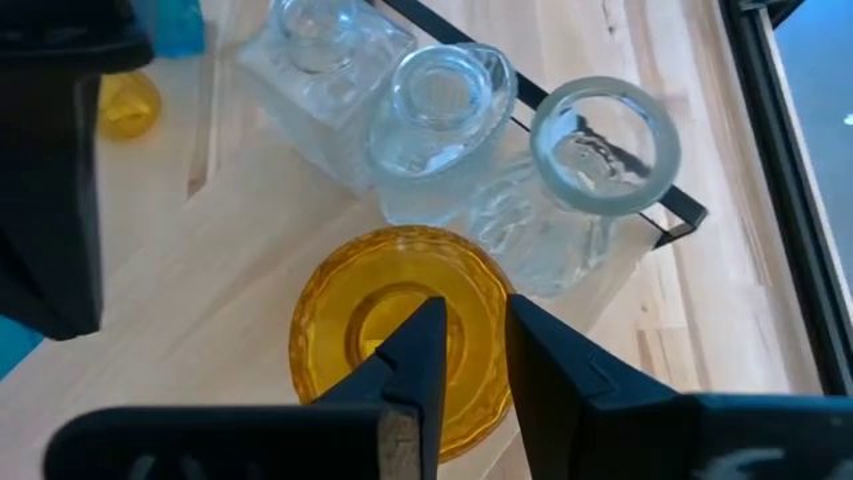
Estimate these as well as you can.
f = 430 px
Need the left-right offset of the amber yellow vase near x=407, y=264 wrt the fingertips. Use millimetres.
The horizontal offset in the image from the tool tip to the amber yellow vase near x=407, y=264 is 19 mm left.
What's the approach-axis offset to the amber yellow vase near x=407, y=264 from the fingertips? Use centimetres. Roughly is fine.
The amber yellow vase near x=407, y=264 lies ahead of the gripper tips, along the gripper axis, by 2 cm.
